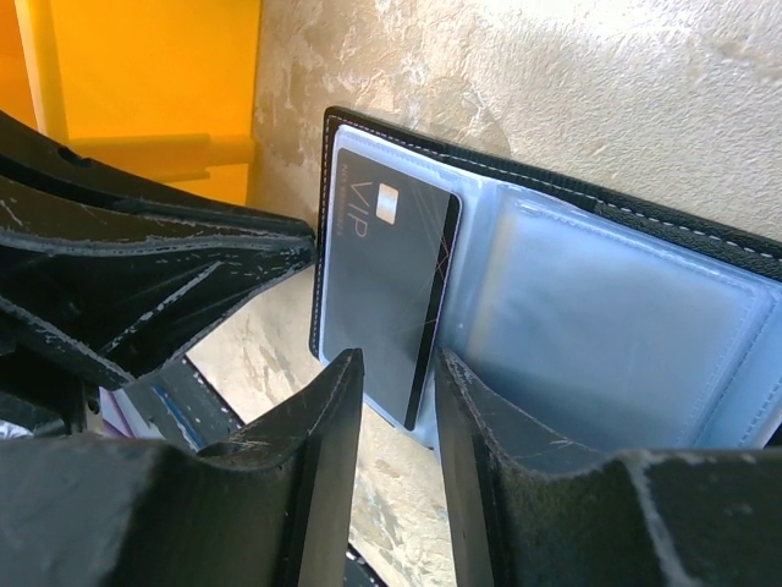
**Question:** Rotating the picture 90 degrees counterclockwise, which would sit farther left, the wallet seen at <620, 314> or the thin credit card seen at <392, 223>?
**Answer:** The thin credit card.

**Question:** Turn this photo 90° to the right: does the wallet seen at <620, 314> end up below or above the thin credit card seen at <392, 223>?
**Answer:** Below.

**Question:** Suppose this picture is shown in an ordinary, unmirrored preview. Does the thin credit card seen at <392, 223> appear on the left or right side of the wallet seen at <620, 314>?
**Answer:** Left.

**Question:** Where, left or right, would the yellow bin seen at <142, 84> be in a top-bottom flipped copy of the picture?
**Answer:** Left.

